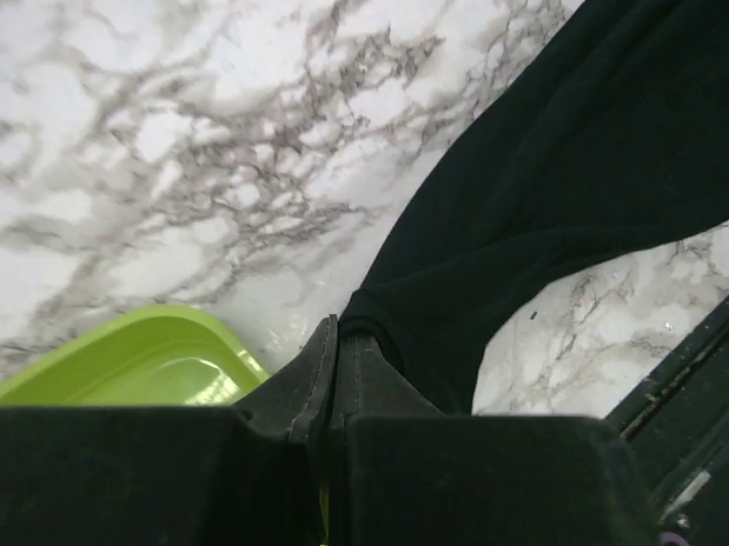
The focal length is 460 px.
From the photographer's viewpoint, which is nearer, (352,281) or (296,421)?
(296,421)

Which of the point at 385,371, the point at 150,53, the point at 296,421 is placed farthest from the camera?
the point at 150,53

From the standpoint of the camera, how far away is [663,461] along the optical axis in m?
0.41

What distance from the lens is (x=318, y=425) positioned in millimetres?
72

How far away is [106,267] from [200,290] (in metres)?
0.08

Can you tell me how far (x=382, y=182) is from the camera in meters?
0.43

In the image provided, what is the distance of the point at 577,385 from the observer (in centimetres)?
41.3

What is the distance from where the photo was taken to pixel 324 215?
420mm

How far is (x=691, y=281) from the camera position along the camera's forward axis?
443 millimetres

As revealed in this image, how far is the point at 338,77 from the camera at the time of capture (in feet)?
1.47

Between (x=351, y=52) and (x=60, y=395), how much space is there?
394 millimetres

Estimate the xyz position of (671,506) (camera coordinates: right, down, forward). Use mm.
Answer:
(268, 204, 396)

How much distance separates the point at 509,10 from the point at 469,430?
1.819ft

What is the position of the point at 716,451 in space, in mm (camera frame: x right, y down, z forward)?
(318, 161, 410)

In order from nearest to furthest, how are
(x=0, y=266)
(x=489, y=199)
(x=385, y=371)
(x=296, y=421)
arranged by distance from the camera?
1. (x=296, y=421)
2. (x=385, y=371)
3. (x=489, y=199)
4. (x=0, y=266)

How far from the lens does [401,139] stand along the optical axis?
17.41 inches

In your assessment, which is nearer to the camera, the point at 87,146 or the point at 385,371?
the point at 385,371

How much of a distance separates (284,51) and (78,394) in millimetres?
356

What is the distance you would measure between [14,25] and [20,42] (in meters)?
0.02

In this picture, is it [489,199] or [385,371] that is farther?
[489,199]

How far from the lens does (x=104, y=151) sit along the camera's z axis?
412 millimetres

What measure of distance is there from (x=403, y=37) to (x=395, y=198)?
0.568 feet

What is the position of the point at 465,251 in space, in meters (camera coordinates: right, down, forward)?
(0.066, -0.014, 0.300)
